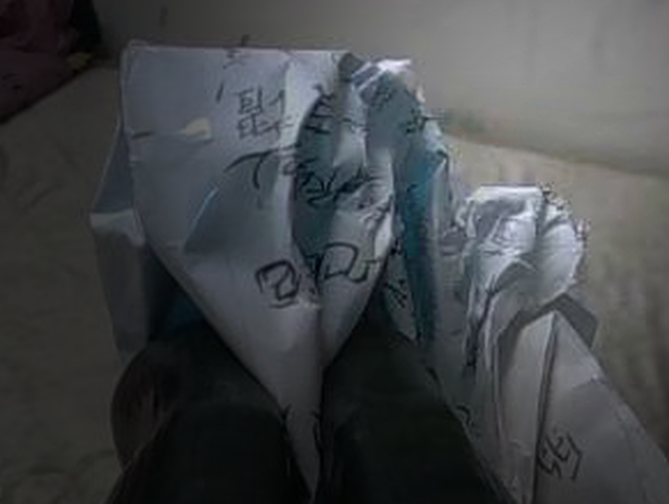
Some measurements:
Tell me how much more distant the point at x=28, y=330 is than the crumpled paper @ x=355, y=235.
I'd say 64.8 cm.

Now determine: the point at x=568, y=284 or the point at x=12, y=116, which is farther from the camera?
Probably the point at x=12, y=116.

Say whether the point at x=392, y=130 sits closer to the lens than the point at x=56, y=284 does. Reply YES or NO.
YES

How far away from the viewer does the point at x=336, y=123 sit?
Close to 9.0 cm.

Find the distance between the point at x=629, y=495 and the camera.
About 12.3 cm.

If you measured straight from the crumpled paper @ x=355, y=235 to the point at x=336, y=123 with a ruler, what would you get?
It comes to 1.1 cm.

